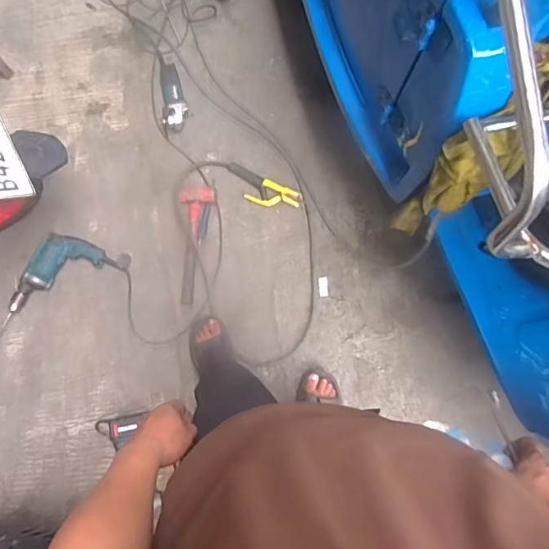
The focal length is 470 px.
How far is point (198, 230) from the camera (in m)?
1.395
